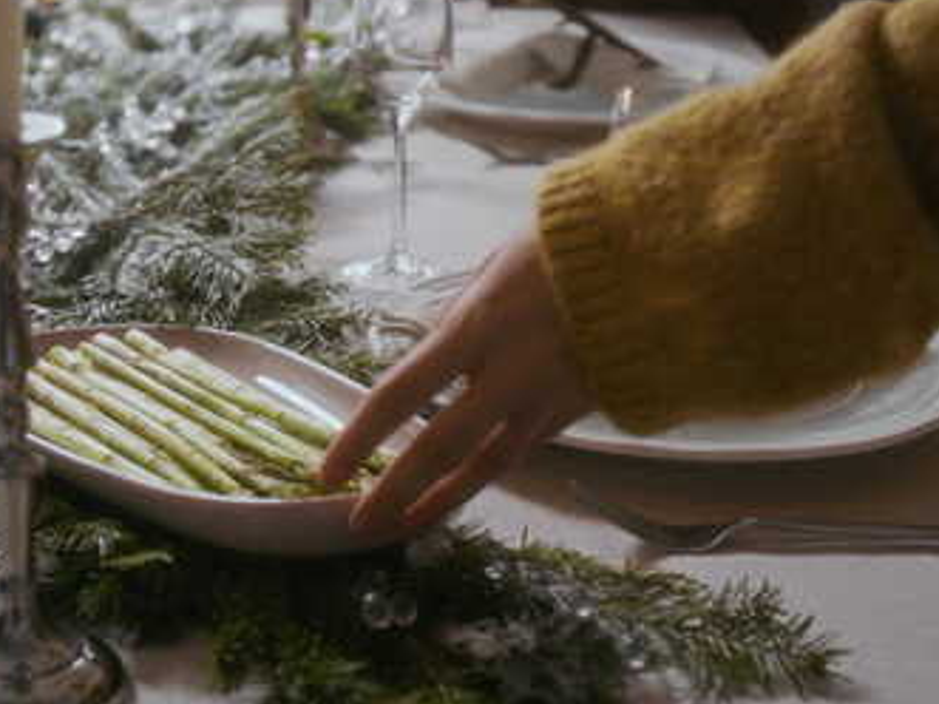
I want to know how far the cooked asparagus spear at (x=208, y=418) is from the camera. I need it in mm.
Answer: Approximately 969 mm.
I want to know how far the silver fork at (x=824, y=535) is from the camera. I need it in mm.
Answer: Approximately 953 mm.
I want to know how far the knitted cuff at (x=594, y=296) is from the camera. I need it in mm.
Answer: Approximately 857 mm.
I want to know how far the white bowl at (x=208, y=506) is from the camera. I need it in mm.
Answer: Approximately 885 mm.
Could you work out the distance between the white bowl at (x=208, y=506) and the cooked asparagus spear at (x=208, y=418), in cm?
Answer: Best guess: 8.8 cm.
